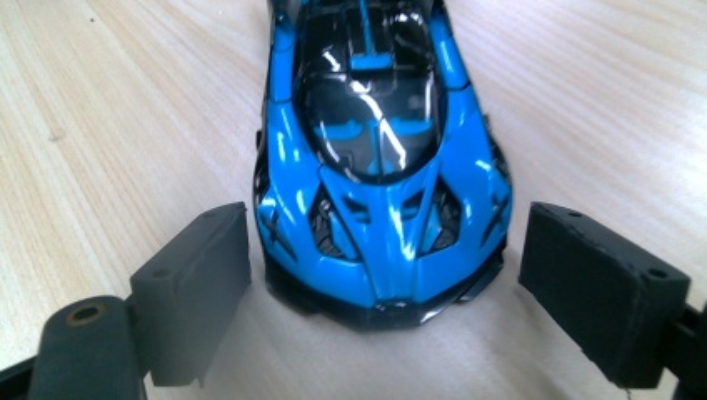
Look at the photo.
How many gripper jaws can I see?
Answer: Two jaws
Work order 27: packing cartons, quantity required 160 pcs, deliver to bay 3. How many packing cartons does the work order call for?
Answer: 160 pcs
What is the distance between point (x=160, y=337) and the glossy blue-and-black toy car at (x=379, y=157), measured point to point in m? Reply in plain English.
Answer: The Euclidean distance from point (x=160, y=337) to the glossy blue-and-black toy car at (x=379, y=157) measures 0.064 meters.
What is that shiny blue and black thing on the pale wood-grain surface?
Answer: A toy sports car
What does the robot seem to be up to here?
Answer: The gripper seems to be lining up to grasp a toy car.
